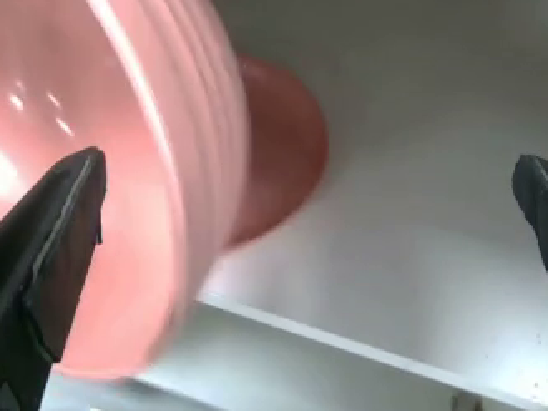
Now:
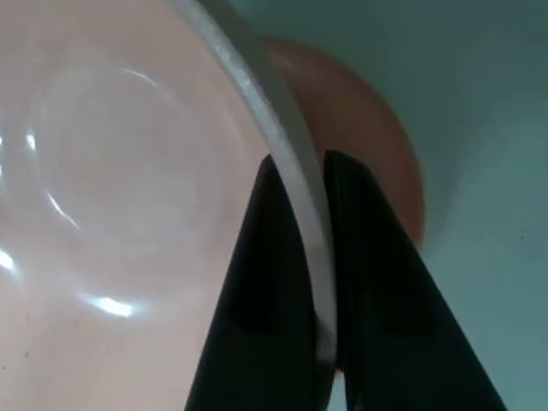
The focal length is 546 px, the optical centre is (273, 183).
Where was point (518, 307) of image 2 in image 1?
[384, 220]
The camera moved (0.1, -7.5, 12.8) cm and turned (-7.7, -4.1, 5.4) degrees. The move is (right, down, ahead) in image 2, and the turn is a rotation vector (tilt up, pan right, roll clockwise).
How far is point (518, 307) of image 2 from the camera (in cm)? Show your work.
Same point in image 1: (384, 220)
Lens distortion: small
Corrected for the turn = (384, 220) rotated by (7.7, 4.1, -5.4) degrees = (425, 134)
Shift in y = 134 - 307 = -173 px
Pixels from centre = 134 - 183 = -49 px
Depth = (focal length · move down - pixels from centre · move ahead) / shift = (546 · (-7.5) - (-49) · 12.8) / (-173) = (-4095 - (-627.2)) / (-173) = -3467.8 / (-173) = 20.0 cm
